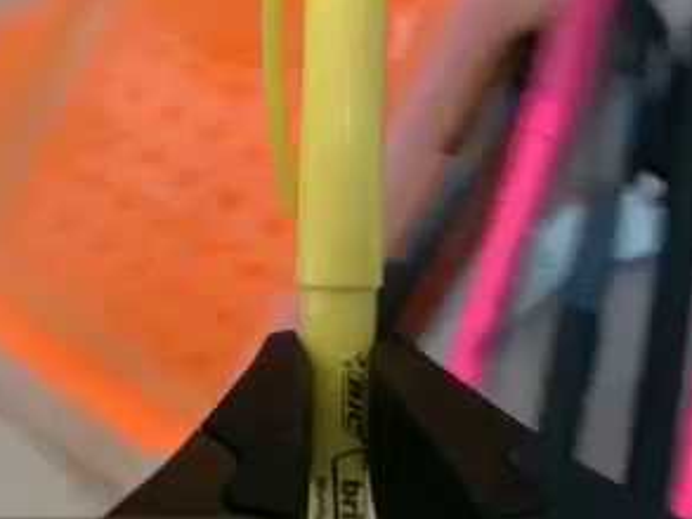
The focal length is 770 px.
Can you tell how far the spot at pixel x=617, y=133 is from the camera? 21.0 cm
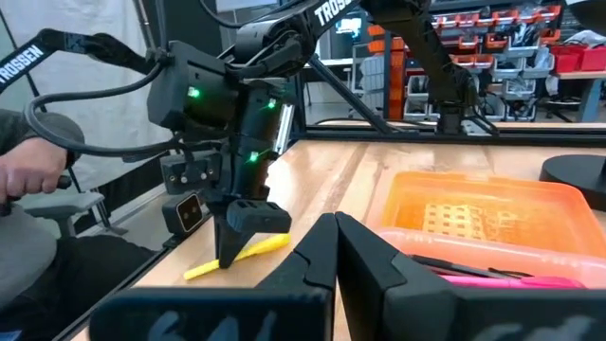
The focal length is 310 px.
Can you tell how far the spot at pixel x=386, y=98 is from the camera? 255.2 cm
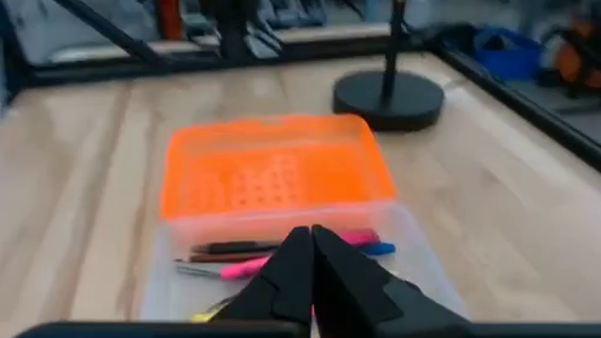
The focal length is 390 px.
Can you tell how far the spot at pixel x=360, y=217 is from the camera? 34.8 cm
